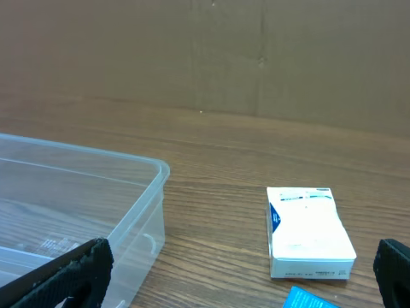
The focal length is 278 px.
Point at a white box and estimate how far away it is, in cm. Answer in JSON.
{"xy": [309, 233], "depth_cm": 28.6}
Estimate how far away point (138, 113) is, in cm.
62.2
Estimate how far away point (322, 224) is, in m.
0.295
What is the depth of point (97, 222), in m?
0.336
